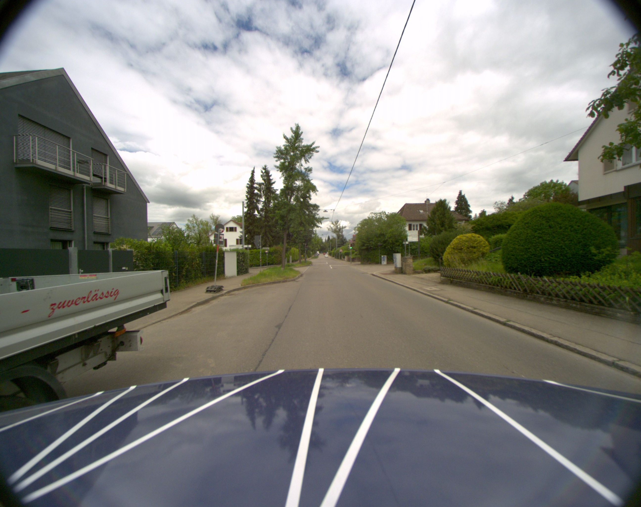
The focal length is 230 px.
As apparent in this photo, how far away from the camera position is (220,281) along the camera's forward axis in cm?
1315

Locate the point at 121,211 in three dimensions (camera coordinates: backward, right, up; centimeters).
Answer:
(-1524, -1354, 302)

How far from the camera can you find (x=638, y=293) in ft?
15.4

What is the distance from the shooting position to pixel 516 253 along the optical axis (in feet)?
24.1

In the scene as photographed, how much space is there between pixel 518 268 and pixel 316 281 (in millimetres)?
9524

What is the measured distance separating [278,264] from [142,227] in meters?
18.4

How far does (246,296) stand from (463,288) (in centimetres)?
908

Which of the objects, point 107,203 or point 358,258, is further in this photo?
point 358,258

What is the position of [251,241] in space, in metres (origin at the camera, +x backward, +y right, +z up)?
(-32.89, -10.30, 2.11)

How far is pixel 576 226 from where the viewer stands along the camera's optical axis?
6375 millimetres

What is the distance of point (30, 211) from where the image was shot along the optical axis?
10.5 meters

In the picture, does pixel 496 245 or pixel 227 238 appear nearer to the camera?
pixel 496 245

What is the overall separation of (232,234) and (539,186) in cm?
5797

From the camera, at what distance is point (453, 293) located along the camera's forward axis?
861 centimetres

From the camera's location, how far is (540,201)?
34256 mm

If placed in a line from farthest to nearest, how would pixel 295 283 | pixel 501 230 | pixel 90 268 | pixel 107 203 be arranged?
pixel 501 230, pixel 107 203, pixel 295 283, pixel 90 268

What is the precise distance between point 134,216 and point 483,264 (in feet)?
72.8

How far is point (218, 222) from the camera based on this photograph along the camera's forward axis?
55165 mm

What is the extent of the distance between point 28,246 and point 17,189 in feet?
8.31

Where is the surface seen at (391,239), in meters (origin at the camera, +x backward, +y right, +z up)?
(-27.88, 8.66, 2.03)

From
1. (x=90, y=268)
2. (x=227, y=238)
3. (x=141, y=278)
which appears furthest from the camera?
(x=227, y=238)

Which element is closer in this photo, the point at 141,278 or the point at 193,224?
the point at 141,278

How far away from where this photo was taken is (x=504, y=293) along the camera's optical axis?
7174 mm
